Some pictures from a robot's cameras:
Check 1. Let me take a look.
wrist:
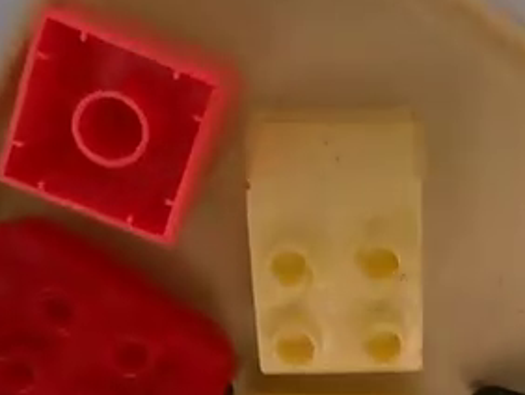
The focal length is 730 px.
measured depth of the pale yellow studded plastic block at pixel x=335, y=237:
0.137 m
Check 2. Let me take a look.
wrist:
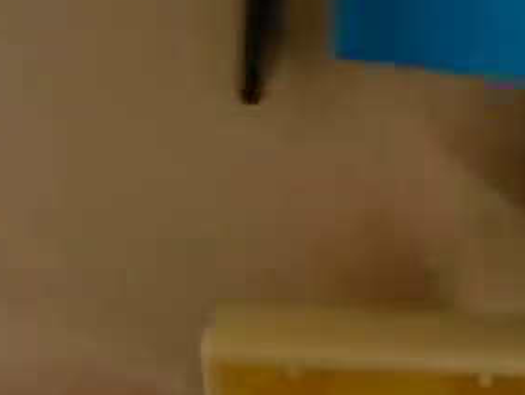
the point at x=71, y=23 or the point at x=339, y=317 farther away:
The point at x=71, y=23
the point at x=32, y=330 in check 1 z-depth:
0.151 m
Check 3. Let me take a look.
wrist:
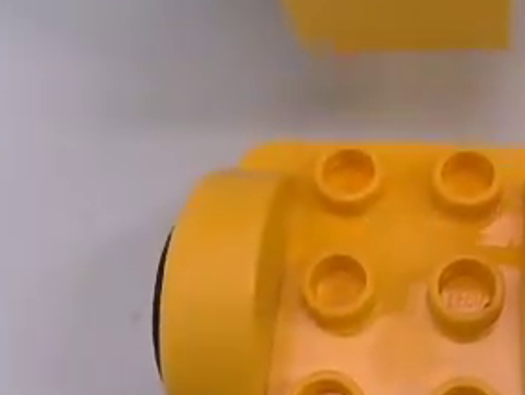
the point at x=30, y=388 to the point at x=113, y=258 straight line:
0.024 m
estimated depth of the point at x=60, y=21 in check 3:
0.158 m
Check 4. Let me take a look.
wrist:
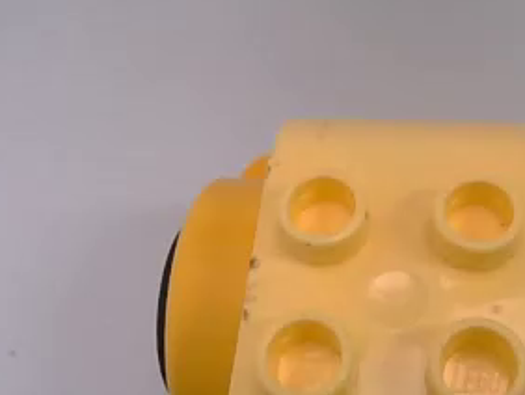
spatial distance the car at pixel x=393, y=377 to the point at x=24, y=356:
0.082 m
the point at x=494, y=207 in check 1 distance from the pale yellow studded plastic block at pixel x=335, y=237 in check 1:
0.038 m
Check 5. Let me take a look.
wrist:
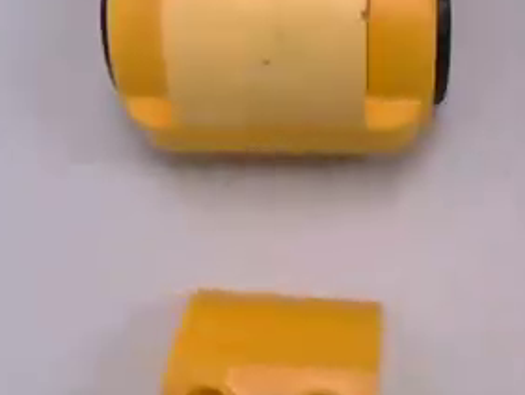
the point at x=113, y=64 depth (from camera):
0.131 m
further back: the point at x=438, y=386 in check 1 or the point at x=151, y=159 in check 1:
The point at x=438, y=386 in check 1
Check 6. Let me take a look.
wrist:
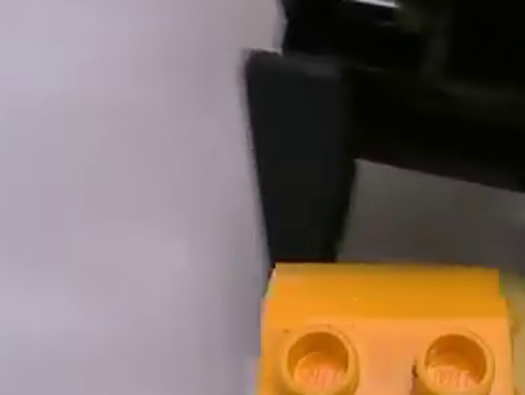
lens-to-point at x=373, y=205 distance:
0.216 m
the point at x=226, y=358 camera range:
0.189 m
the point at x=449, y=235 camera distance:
0.207 m
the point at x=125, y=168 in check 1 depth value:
0.139 m
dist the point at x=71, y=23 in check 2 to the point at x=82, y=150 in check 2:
0.017 m
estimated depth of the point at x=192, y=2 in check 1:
0.147 m
